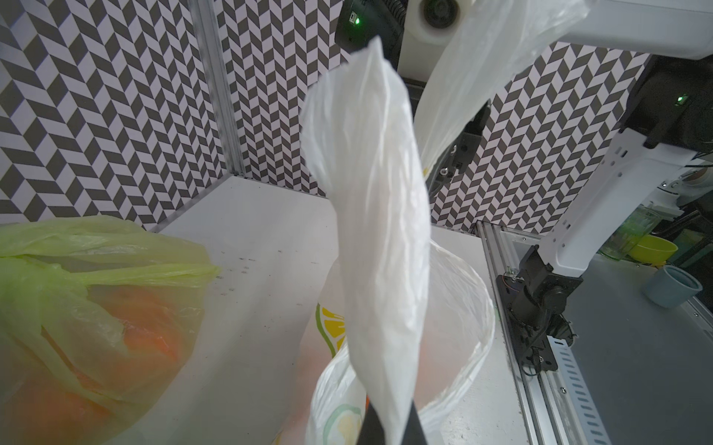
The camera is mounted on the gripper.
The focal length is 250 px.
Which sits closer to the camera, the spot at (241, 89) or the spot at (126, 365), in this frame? The spot at (126, 365)
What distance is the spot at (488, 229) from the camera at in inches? Approximately 27.3 in
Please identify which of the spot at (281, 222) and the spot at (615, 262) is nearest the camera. The spot at (281, 222)
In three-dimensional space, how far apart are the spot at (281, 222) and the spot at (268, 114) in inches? Approximately 10.4 in
